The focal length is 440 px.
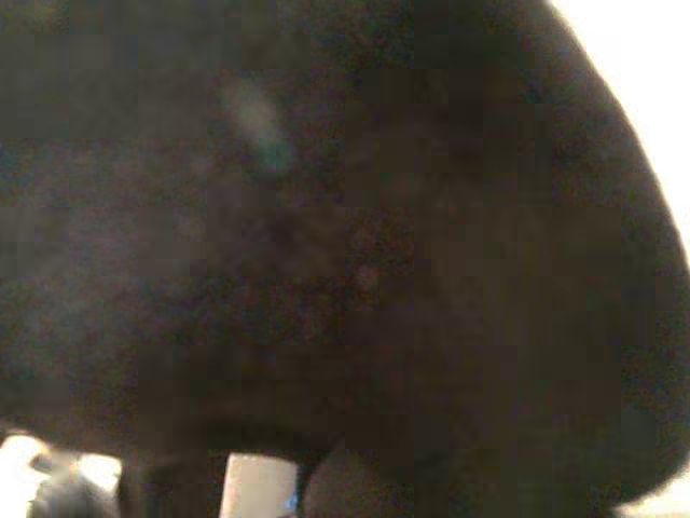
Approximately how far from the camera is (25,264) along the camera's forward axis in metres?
0.063

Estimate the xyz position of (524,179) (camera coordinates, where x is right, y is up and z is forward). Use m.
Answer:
(0.026, 0.011, 0.062)

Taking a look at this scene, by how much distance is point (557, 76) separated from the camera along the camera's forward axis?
0.063m

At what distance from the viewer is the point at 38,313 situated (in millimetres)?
64

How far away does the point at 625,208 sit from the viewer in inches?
2.41

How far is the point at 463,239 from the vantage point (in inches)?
2.44

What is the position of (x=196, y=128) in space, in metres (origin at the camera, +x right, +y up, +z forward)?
(-0.021, 0.018, 0.061)

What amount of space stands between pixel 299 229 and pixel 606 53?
0.052 m

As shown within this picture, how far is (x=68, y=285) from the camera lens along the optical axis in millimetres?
66

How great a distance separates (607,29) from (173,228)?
9.4cm

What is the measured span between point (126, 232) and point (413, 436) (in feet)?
0.178

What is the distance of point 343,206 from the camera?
2.62 inches

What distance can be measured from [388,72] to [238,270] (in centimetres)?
3.7

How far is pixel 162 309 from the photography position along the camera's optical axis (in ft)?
0.236

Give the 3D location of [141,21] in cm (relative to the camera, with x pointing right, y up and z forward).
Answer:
(-2.5, 2.9, 5.3)

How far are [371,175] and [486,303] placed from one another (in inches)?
0.96

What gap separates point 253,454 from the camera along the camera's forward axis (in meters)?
0.075

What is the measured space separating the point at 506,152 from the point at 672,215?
0.082 feet
